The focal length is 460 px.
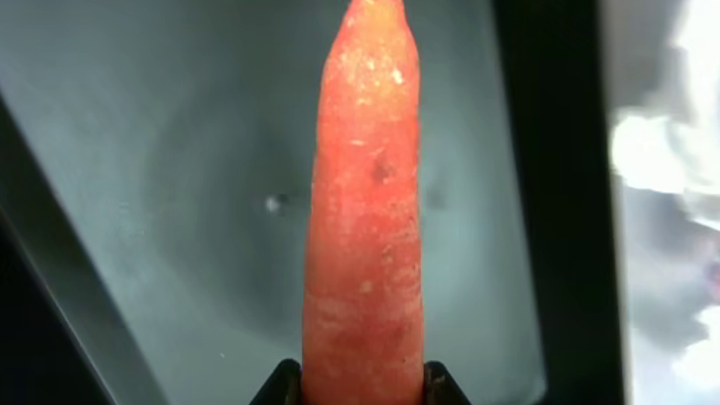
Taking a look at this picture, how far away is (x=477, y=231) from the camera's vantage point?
0.170m

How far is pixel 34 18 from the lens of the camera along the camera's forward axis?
0.129 m

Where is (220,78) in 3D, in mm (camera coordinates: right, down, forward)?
(-43, -38, 142)

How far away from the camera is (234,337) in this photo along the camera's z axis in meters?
0.166

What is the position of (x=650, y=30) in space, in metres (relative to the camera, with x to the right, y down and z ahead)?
(0.098, -0.058, 0.154)

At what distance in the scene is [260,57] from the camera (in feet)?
0.466

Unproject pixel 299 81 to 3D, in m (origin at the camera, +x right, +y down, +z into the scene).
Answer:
(-0.019, -0.038, 0.146)

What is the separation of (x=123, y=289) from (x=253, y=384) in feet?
0.198

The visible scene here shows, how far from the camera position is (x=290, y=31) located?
141mm

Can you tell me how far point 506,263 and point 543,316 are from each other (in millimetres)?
30

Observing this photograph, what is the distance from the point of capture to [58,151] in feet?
0.457

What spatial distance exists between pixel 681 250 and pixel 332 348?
173mm

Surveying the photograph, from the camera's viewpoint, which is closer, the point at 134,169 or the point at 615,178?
the point at 134,169

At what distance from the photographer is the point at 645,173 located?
0.157 metres

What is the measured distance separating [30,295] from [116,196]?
0.044 meters

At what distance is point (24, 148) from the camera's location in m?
0.137

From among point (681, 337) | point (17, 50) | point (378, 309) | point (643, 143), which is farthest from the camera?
point (681, 337)

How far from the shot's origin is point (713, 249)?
0.606 ft

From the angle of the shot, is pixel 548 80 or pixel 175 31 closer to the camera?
pixel 175 31

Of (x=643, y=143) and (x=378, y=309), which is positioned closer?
(x=378, y=309)

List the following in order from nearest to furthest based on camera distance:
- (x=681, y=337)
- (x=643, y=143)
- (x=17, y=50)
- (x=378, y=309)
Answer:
1. (x=378, y=309)
2. (x=17, y=50)
3. (x=643, y=143)
4. (x=681, y=337)

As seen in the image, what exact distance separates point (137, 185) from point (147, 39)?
0.045 meters

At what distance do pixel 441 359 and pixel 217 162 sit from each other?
117 millimetres
